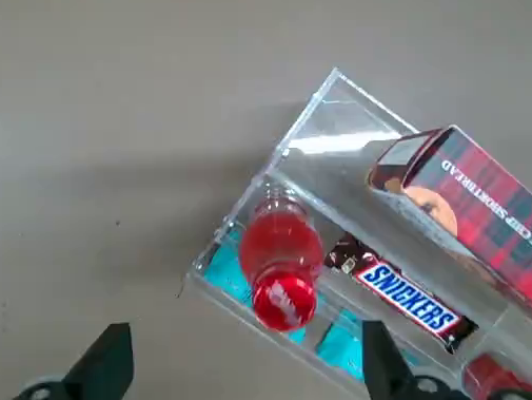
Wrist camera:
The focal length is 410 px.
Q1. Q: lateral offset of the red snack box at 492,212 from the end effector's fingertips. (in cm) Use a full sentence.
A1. The lateral move that lines the hand up with the red snack box at 492,212 is 11.3cm to the right.

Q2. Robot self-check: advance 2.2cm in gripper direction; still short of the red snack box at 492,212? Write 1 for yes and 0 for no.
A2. 1

